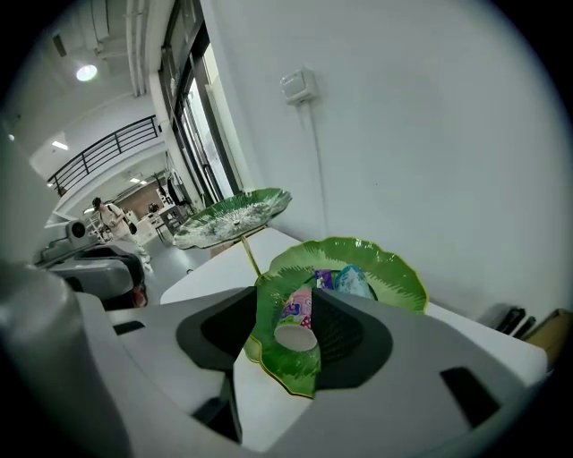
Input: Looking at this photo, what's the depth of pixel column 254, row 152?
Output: 55.2 cm.
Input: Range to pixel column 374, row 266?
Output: 16.4 cm.
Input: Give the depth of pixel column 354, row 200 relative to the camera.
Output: 37.5 cm.
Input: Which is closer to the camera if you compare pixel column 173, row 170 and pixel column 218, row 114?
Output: Pixel column 218, row 114.
